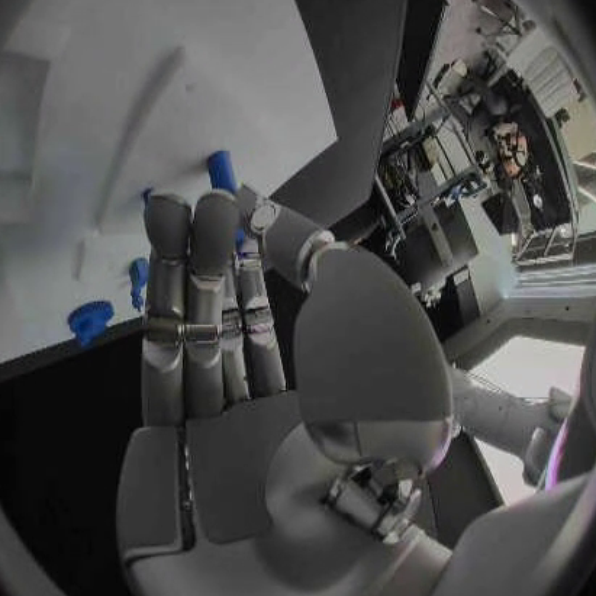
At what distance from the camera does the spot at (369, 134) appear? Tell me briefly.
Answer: Roughly 7.8 in.
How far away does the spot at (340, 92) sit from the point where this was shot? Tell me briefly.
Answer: 4.7 in, roughly.
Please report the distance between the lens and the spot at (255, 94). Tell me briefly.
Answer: Close to 3.3 in.
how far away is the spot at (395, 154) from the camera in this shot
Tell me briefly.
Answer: 37.8 in from the camera.
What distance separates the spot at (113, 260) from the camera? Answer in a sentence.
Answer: The spot at (113, 260) sits about 4.8 in away.
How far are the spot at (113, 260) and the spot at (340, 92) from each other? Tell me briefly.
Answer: Somewhere around 8.9 in.
